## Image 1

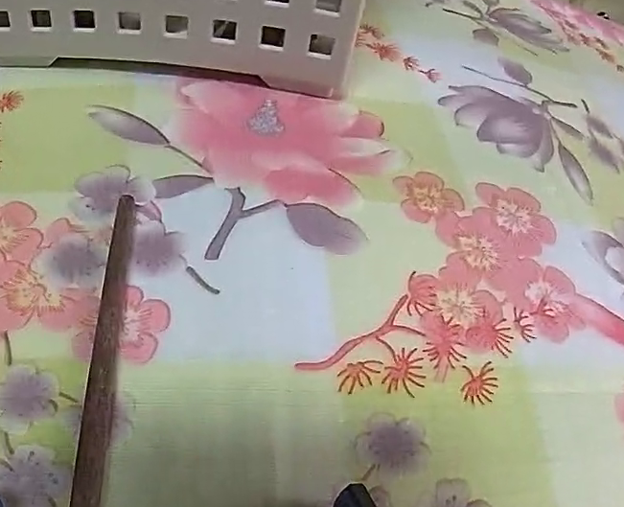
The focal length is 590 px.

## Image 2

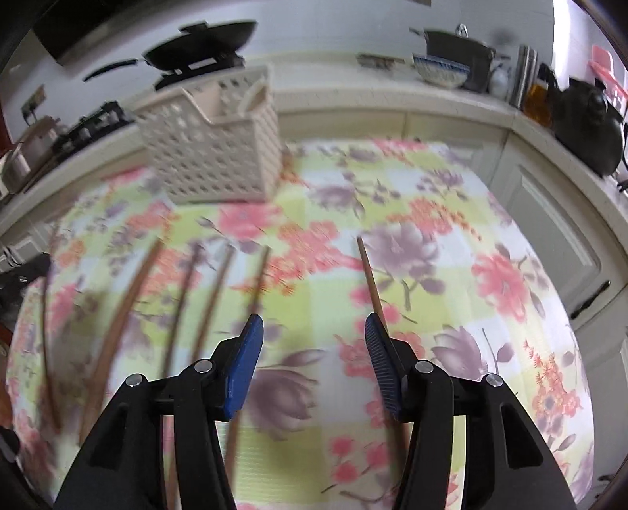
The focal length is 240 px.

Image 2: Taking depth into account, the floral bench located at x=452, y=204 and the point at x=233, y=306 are 0.273 m apart.
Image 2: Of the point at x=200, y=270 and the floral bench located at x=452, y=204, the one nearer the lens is the point at x=200, y=270.
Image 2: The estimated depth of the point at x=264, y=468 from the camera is 0.111 m.
